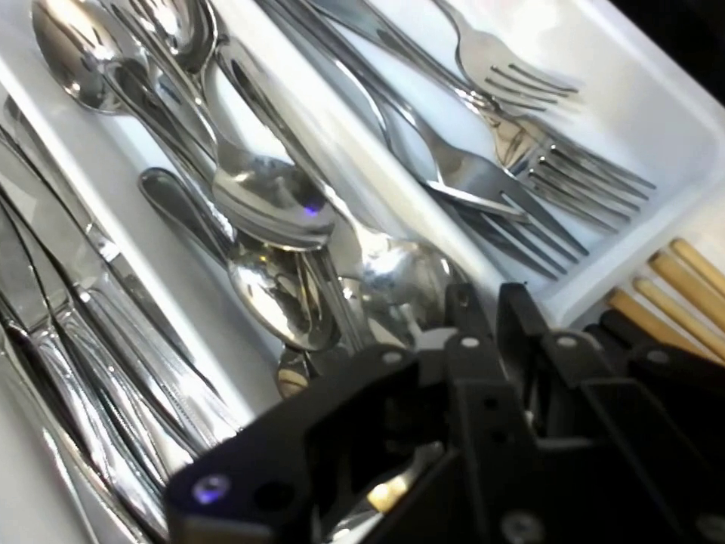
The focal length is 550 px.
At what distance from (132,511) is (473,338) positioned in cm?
16.1

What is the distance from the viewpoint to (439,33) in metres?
0.245

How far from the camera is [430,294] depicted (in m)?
0.191

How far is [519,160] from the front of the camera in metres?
0.225

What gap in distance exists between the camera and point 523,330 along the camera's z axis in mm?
139

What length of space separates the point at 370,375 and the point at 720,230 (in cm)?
16.1

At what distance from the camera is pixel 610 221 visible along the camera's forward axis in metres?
0.207

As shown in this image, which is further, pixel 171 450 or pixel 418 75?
pixel 418 75

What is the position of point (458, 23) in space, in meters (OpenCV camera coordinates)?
(0.042, -0.109, 0.242)

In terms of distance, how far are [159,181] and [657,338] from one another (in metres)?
0.214

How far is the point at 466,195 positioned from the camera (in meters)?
0.224

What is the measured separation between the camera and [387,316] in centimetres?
19.7

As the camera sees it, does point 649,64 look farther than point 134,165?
No

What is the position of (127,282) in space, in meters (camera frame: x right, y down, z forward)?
(-0.098, 0.005, 0.238)

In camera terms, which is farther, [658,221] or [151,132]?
[151,132]

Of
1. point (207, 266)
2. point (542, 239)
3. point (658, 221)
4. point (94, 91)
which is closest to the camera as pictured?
point (658, 221)

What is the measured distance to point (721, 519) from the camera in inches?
2.66

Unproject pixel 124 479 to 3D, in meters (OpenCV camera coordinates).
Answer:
(-0.092, 0.080, 0.219)

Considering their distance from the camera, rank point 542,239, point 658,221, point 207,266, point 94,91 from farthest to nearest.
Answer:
point 94,91
point 207,266
point 542,239
point 658,221

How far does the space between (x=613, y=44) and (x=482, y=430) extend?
16.9cm

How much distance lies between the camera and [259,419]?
0.335 feet

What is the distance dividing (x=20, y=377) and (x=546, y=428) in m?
0.210

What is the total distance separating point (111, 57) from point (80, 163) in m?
0.067
